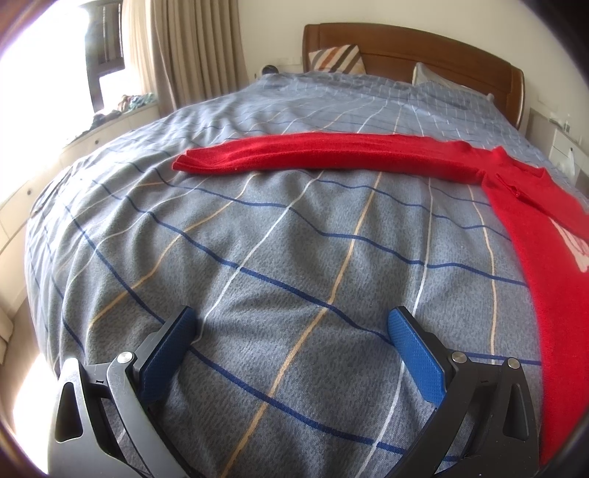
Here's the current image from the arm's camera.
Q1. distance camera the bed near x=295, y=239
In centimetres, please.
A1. roughly 12.4 cm

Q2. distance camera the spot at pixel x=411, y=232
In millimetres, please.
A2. roughly 124 mm

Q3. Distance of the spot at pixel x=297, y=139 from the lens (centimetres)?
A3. roughly 23.0 cm

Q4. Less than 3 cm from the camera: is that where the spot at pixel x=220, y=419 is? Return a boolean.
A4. false

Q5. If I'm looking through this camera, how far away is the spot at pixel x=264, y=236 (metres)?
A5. roughly 0.127 m

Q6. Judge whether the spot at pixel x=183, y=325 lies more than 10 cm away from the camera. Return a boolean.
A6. false

